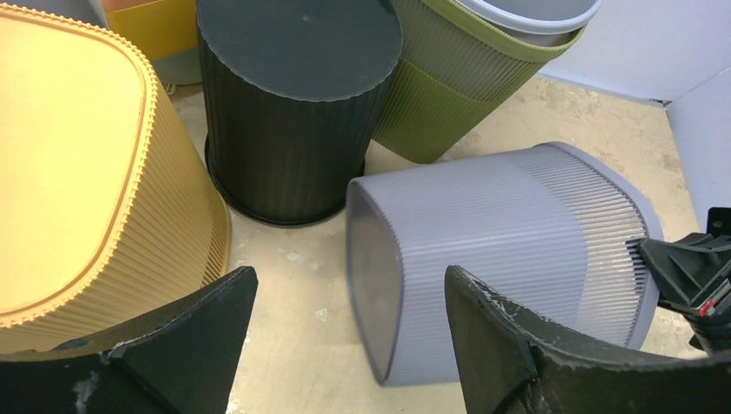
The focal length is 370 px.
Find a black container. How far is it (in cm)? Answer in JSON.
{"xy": [300, 56], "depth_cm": 31.6}
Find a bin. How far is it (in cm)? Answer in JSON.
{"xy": [115, 226], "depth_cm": 21.3}
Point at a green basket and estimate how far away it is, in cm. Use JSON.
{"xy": [465, 65], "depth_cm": 38.2}
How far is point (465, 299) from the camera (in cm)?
11.7
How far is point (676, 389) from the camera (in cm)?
4.4
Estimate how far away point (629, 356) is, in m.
0.063
